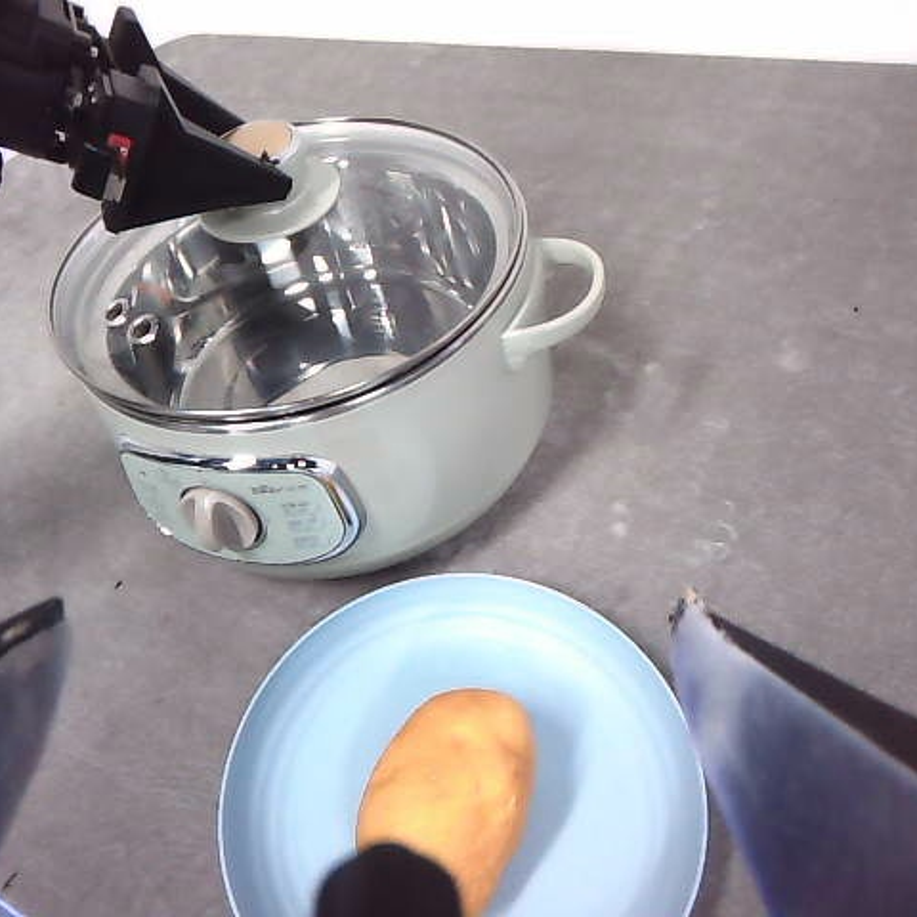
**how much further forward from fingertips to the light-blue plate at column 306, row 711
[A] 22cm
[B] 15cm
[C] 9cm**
A

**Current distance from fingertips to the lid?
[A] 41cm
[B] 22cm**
A

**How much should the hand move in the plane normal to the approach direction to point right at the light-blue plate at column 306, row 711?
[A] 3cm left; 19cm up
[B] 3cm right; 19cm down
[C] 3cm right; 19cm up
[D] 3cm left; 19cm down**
D

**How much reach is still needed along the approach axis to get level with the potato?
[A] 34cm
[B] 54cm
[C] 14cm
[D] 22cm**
C

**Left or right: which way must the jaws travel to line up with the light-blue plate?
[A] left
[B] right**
A

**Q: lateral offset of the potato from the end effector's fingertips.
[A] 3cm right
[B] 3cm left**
A

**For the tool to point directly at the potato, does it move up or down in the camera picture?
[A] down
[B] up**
A

